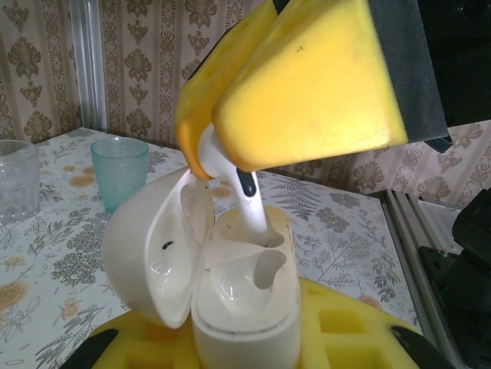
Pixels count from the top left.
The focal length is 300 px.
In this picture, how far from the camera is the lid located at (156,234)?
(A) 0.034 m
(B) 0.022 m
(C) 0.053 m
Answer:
C
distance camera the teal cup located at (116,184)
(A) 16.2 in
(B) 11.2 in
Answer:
A
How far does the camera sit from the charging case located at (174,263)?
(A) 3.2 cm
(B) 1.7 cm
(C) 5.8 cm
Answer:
C
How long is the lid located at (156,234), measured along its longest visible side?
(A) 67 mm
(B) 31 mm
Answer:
B
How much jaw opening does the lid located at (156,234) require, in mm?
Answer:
21 mm
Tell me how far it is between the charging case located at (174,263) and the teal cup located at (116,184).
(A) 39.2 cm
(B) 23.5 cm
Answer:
A
